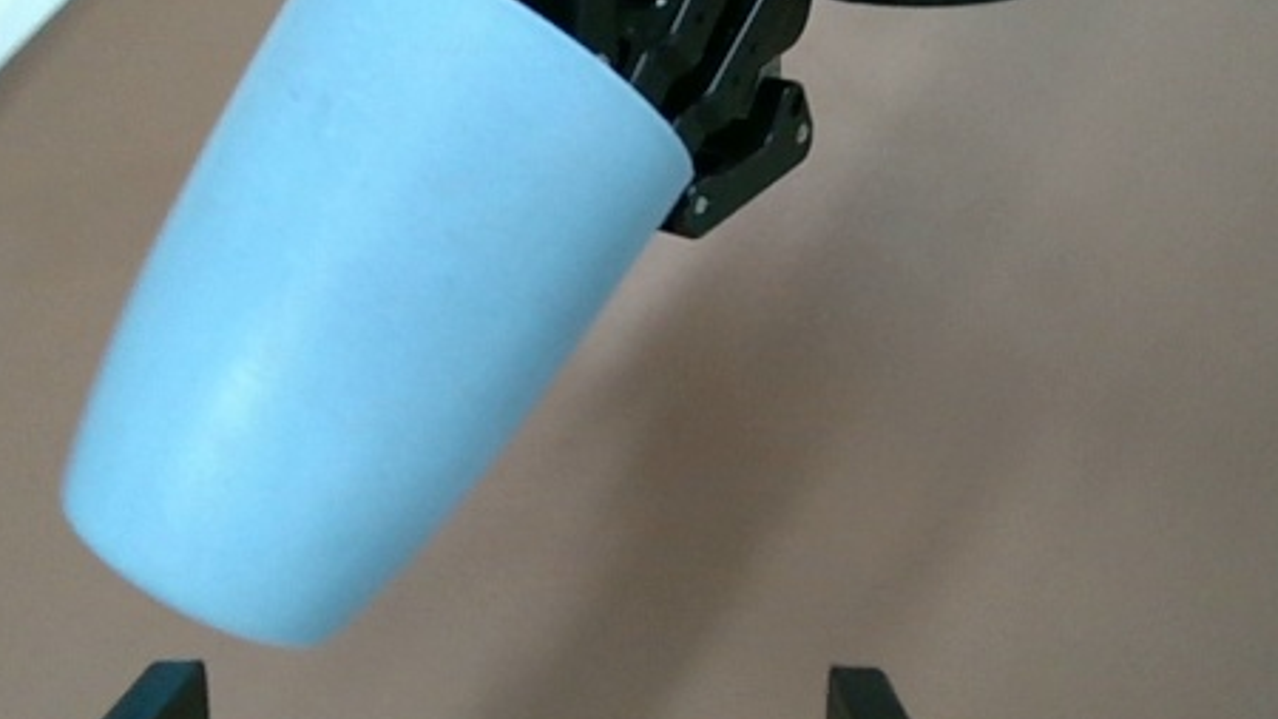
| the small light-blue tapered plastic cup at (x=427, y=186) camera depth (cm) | 16.7 |
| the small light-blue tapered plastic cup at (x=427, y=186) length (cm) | 10.9 |
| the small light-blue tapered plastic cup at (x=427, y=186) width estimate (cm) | 6.9 |
